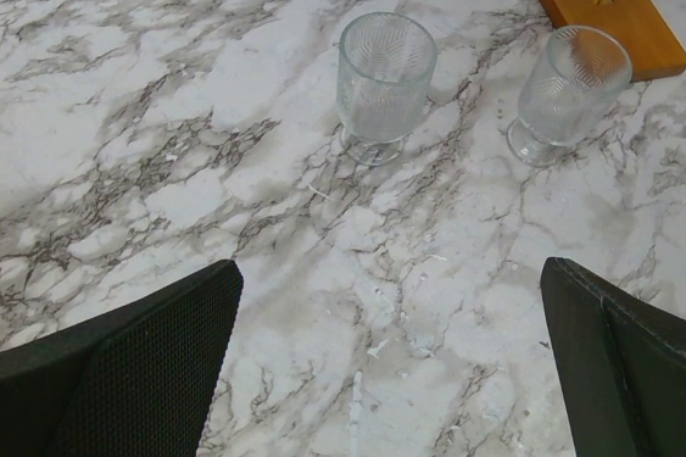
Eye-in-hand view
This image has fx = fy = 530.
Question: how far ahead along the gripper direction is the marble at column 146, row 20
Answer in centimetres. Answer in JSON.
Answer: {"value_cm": 35.9}

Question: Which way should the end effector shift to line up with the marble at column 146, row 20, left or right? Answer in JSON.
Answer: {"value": "left"}

